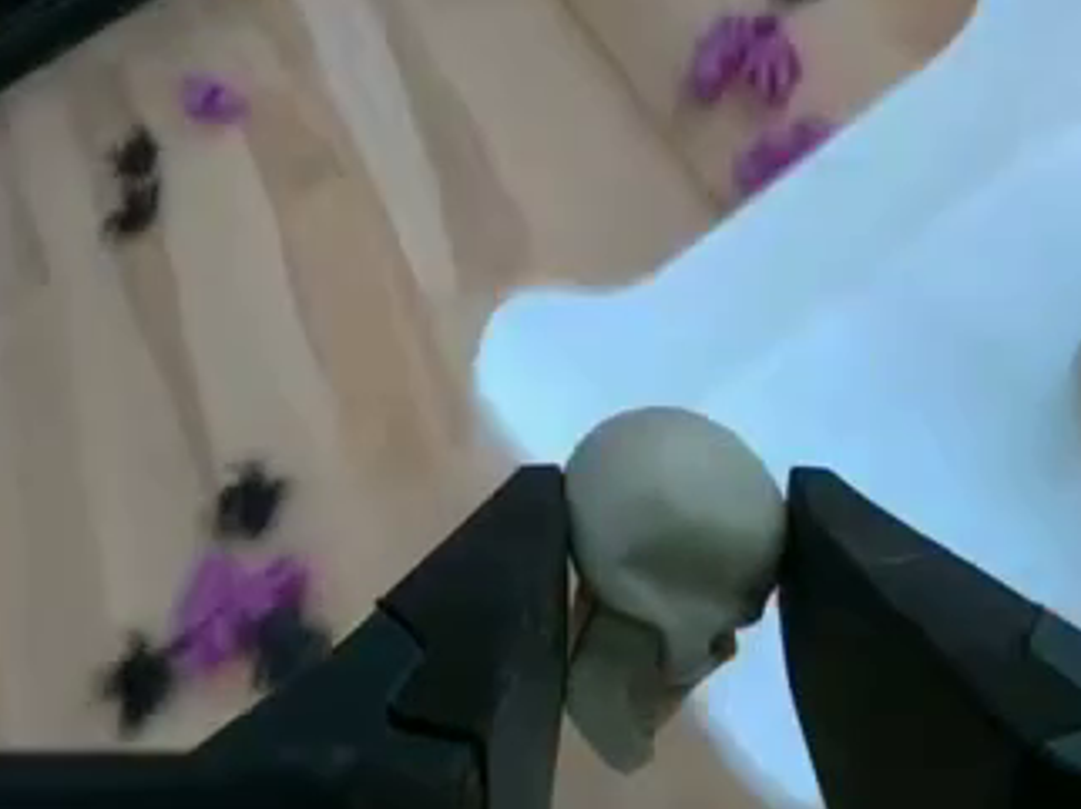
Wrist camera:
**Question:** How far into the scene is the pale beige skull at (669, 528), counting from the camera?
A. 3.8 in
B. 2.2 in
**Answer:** A. 3.8 in

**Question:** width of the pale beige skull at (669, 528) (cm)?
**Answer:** 1.7 cm.

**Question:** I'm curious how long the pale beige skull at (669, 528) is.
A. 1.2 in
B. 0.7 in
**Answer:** A. 1.2 in

